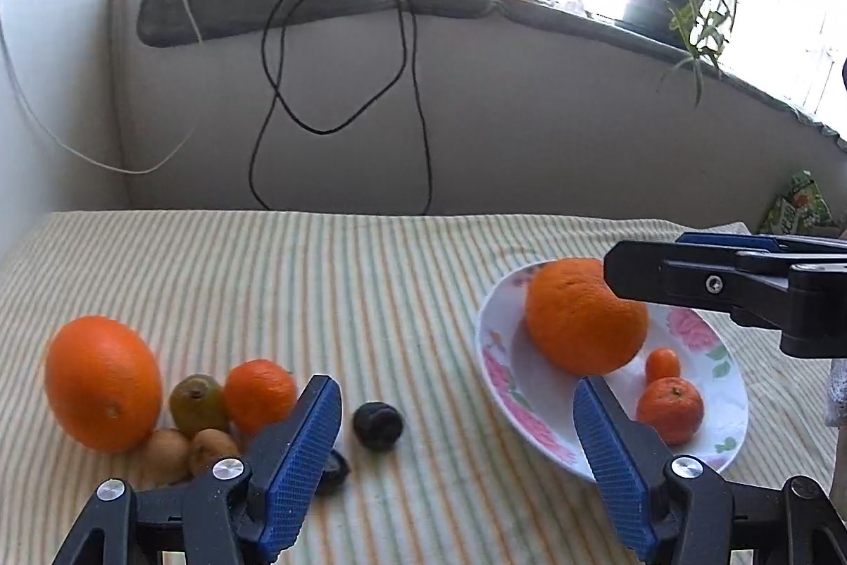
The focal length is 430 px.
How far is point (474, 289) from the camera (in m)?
0.30
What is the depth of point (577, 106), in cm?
54.0
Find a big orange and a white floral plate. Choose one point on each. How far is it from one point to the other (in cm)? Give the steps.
Big orange: at (581, 327), depth ≈ 21.6 cm
White floral plate: at (534, 394), depth ≈ 22.2 cm
Gap across the image ≈ 4.3 cm
Depth gap = 22.2 − 21.6 = 0.6 cm
Total distance = √(gap across the image² + depth gap²) = √(4.3² + 0.6²) = 4.3 cm
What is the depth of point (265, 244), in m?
0.29
